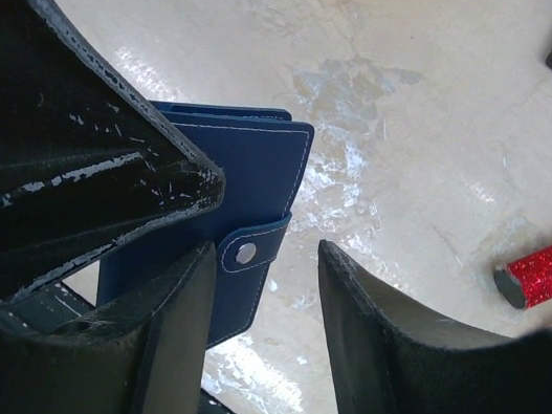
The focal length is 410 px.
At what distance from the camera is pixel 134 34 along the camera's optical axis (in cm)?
35.3

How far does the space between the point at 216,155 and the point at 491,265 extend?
1.076 feet

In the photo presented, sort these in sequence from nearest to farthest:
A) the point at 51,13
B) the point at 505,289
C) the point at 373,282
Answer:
the point at 51,13
the point at 373,282
the point at 505,289

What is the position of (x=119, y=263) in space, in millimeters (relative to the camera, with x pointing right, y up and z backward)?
(-50, -18, -132)

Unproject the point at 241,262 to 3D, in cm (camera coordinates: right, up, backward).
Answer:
(-1.4, -2.2, -16.4)

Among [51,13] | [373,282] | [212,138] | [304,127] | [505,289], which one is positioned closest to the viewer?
[51,13]

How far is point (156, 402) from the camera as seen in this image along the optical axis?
7.6cm

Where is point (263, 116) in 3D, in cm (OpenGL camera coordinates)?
(-0.5, 3.3, -15.0)

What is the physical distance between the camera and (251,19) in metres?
0.359

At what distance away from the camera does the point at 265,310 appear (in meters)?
0.360

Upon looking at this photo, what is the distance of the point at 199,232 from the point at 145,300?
5.6cm

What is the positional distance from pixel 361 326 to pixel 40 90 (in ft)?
0.263

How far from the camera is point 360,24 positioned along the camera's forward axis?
0.366 m

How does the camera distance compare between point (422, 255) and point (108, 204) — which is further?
point (422, 255)

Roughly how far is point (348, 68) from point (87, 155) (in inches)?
12.22

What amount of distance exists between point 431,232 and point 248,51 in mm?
227

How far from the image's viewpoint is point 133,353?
63mm

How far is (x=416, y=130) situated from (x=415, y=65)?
0.192 ft

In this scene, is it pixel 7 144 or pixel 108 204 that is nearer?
pixel 7 144

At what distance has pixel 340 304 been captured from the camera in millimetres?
105

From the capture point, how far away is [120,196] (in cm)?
10.7

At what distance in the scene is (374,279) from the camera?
10.6cm

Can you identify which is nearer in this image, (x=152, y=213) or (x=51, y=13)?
(x=51, y=13)
